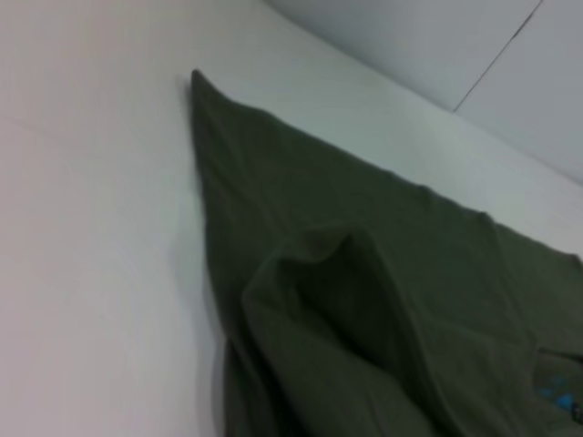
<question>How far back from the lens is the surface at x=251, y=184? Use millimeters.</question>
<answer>386 mm.</answer>
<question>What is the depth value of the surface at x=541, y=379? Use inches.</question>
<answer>15.7 in.</answer>
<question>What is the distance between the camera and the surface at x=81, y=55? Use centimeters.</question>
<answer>40.3 cm.</answer>
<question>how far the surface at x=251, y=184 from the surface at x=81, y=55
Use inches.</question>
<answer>6.1 in.</answer>
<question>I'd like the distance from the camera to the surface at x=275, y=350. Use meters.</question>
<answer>0.260 m.</answer>
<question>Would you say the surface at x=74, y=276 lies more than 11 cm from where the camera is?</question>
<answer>Yes.</answer>
